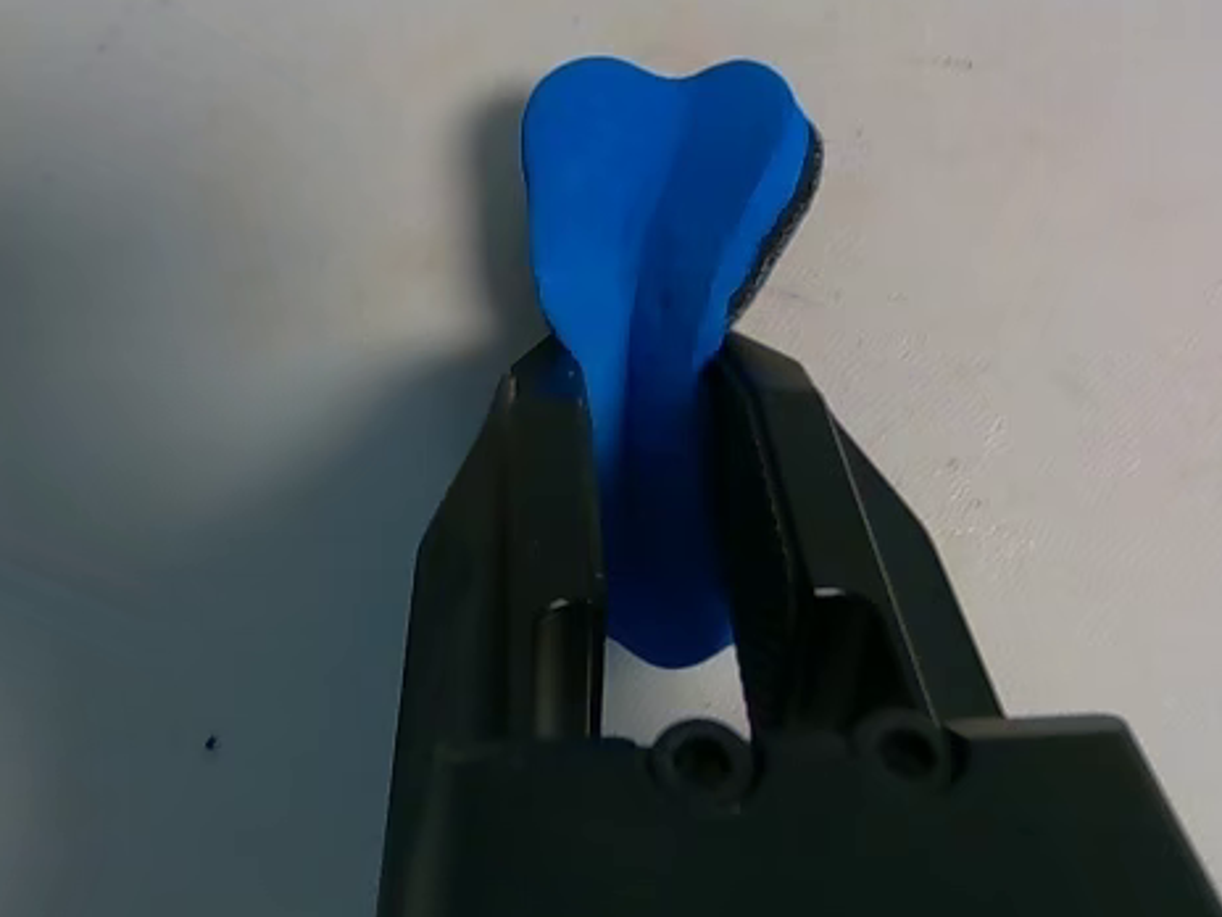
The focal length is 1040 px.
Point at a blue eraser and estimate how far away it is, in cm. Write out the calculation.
Position in the image: (662, 241)
Endpoints: (672, 77), (672, 667)
Apparent size = 667 - 77 = 590 px
Physical size ≈ 7.5 cm
Depth = focal length * physical size / apparent size = 1040 * 7.5 / 590 = 13.2 cm
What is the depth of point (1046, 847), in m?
0.063
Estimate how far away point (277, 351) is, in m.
0.154
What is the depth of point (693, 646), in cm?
12.8
